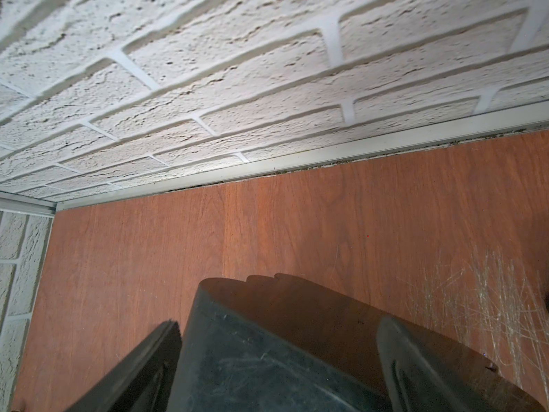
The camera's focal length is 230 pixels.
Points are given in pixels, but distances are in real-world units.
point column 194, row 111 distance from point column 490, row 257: 33.3 centimeters
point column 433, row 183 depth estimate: 25.1 centimeters
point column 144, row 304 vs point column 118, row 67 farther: point column 144, row 304
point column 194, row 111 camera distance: 26.5 centimeters
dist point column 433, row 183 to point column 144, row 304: 45.3 centimeters
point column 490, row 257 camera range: 21.6 centimeters
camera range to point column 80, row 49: 19.4 centimeters
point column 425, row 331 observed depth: 22.3 centimeters
